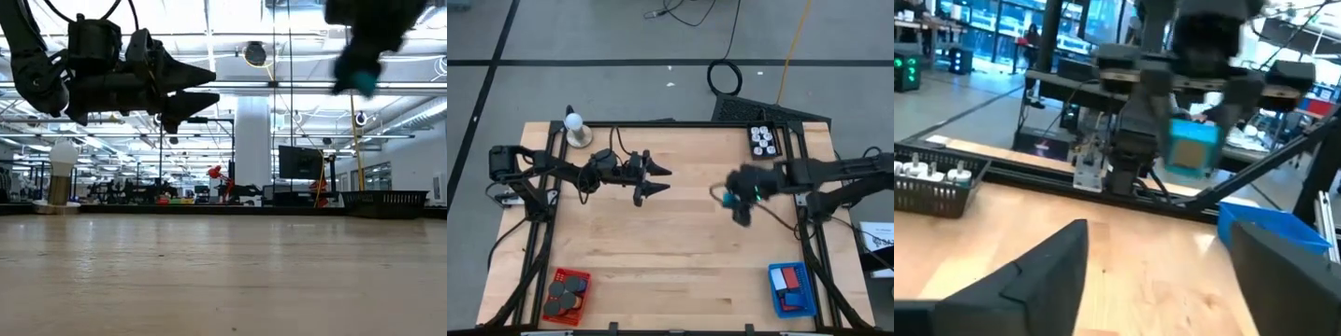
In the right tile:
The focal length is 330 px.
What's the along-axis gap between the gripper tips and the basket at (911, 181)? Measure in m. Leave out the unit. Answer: 0.27
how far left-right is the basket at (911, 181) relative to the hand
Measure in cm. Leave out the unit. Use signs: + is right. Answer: -27
